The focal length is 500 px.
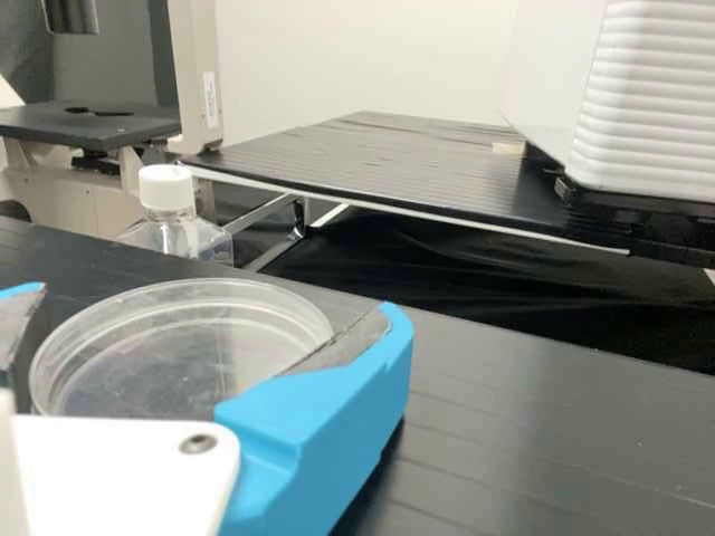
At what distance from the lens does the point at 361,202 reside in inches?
16.79

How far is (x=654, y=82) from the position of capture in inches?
10.78

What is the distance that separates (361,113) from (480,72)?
0.249 metres

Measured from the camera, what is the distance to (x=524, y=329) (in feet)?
2.003

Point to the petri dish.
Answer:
(184, 369)

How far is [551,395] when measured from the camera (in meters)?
0.190

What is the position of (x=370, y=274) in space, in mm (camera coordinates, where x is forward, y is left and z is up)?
(723, -19, -10)

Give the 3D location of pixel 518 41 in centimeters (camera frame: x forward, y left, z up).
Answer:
(58.6, -18.7, 26.1)

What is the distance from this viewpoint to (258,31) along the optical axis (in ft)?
3.684

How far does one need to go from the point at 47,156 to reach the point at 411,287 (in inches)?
18.26

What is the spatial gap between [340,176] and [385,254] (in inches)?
13.18

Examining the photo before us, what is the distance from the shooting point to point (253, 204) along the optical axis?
0.702 metres

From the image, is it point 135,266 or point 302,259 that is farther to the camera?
point 302,259

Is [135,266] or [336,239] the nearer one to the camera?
[135,266]

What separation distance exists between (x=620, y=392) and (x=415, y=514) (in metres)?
0.104

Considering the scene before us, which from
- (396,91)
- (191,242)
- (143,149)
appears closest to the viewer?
(191,242)

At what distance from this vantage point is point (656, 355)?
0.551 m

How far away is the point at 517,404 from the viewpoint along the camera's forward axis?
183 mm
